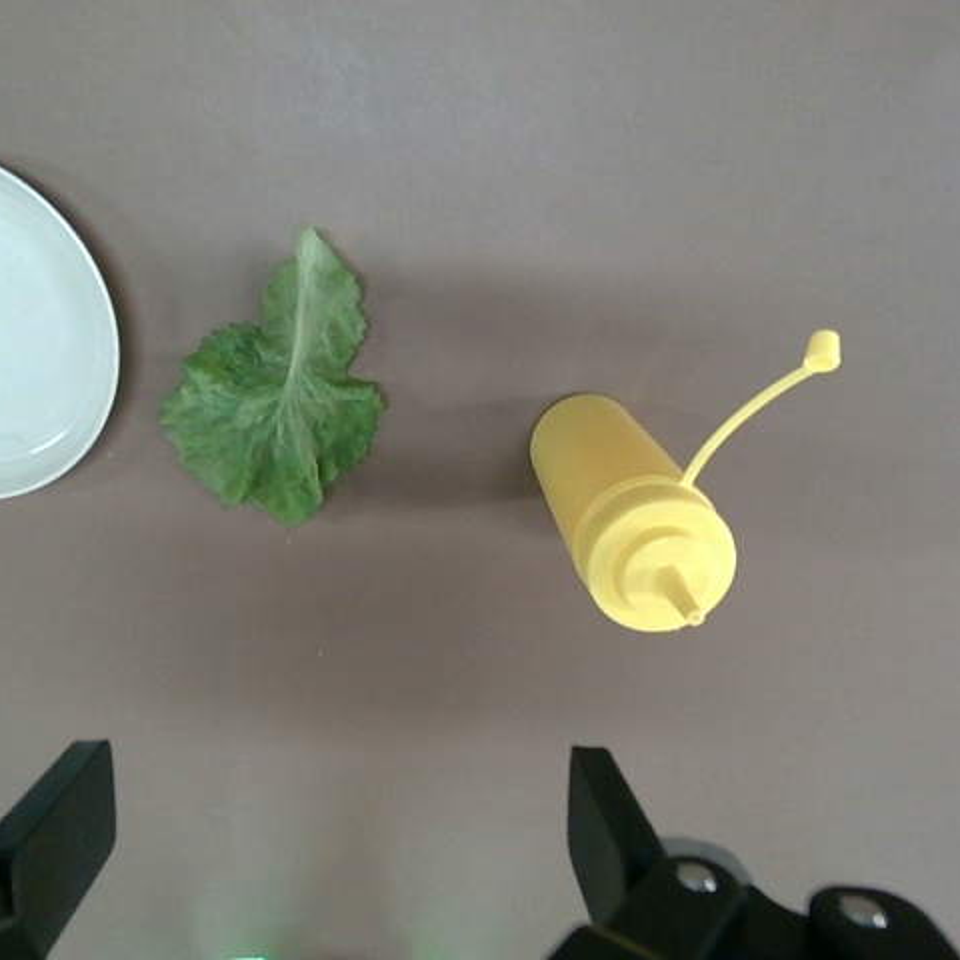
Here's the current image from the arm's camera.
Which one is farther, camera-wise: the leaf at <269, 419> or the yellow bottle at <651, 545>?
the leaf

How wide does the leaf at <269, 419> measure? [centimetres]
14.3 centimetres

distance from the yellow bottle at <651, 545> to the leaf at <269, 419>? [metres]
0.235 metres

